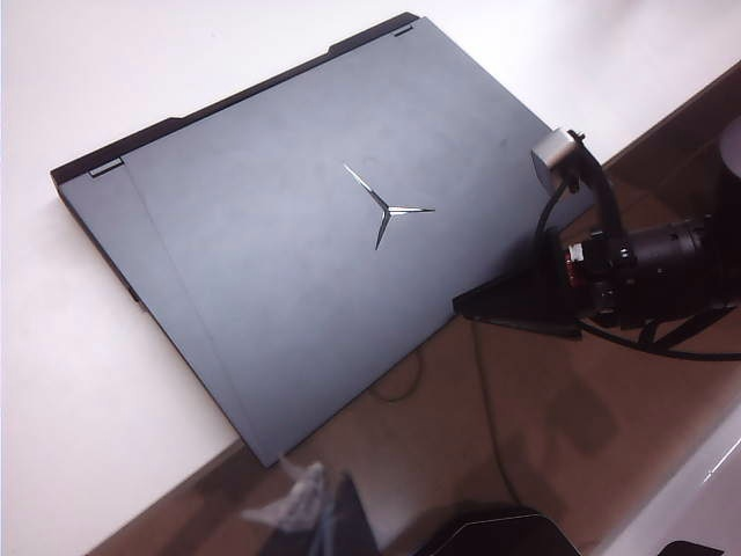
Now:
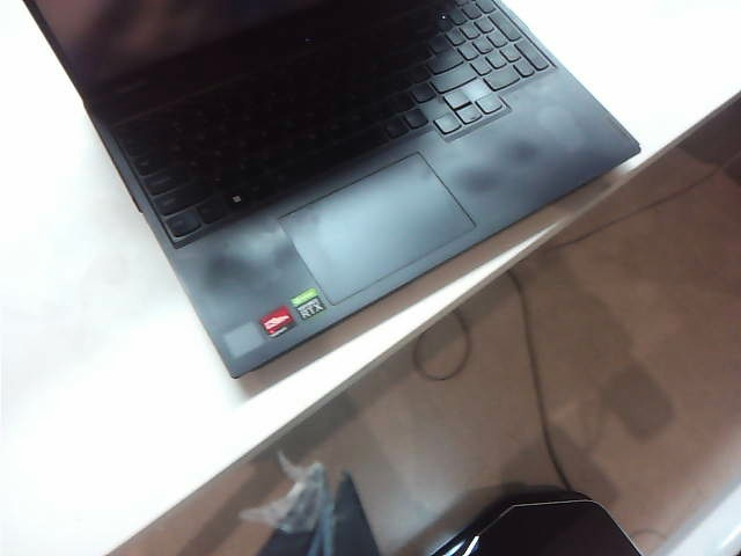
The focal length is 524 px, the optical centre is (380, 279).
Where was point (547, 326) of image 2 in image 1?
[495, 345]
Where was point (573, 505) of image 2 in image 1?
[525, 520]
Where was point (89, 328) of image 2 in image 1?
[33, 356]
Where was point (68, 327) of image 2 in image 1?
[12, 355]
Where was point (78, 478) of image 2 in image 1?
[21, 508]
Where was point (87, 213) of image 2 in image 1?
[32, 241]
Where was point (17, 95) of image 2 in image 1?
out of view
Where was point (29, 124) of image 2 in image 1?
out of view
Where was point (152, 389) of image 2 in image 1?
[98, 416]
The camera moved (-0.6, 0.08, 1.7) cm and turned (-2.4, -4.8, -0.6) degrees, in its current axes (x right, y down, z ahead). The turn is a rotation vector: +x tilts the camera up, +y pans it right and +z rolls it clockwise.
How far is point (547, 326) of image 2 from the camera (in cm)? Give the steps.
Match in image 1: (495, 345)
Lens distortion: small
Without the rotation = (495, 345) rotated by (2.4, 4.8, 0.6) degrees = (541, 325)
Parallax in x = 541 - 547 = -6 px, too small to triangulate
Estimated depth ≈ 120.3 cm
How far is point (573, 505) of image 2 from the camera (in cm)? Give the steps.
Match in image 1: (525, 520)
Lens distortion: small
Without the rotation = (525, 520) rotated by (2.4, 4.8, 0.6) degrees = (568, 502)
Parallax in x = 568 - 573 = -5 px, too small to triangulate
Estimated depth ≈ 98.1 cm
